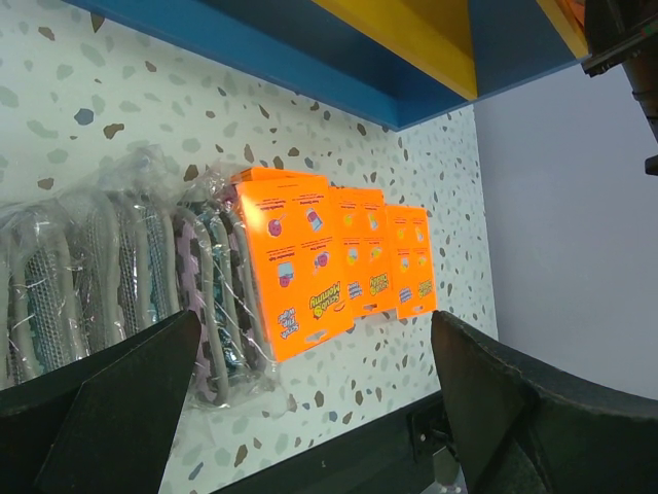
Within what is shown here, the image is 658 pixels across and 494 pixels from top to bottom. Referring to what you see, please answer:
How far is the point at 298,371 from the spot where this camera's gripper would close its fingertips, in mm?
320

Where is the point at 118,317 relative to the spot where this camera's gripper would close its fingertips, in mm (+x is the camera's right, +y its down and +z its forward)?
(-120, 15, 86)

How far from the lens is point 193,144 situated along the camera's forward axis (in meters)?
0.386

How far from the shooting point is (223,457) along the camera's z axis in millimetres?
370

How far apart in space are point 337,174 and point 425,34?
0.633ft

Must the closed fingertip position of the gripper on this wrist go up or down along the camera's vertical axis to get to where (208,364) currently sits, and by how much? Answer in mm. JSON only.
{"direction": "down", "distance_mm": 55}

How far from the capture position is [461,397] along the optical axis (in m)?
0.114

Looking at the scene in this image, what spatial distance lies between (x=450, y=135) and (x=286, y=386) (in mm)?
589

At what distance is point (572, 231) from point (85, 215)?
81.7cm

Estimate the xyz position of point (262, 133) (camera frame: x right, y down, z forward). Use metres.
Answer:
(-0.082, -0.131, 0.448)

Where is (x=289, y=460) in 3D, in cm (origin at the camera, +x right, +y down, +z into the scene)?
(-4.9, 22.2, 42.2)

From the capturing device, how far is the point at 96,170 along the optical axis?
0.320 metres

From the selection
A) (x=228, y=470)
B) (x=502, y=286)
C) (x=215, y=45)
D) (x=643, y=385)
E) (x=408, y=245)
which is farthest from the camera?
(x=502, y=286)

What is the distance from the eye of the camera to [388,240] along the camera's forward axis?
525 millimetres

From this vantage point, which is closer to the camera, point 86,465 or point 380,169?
point 86,465

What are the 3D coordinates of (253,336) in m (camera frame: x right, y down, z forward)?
(-0.063, 0.065, 0.306)

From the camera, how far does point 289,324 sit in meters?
0.341

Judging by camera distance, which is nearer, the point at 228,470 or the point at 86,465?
the point at 86,465

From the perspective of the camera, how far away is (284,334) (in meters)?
0.336

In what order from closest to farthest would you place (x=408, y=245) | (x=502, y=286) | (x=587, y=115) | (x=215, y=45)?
(x=215, y=45), (x=408, y=245), (x=587, y=115), (x=502, y=286)

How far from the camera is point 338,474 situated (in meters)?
0.467

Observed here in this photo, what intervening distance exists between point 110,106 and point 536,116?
79.6 cm

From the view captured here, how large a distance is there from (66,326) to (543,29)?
22.50 inches

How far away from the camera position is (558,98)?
0.794m

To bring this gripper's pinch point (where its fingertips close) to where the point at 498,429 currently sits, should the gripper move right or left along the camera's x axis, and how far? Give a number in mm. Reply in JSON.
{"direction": "right", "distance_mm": 45}

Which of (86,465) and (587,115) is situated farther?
(587,115)

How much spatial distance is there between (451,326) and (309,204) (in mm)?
260
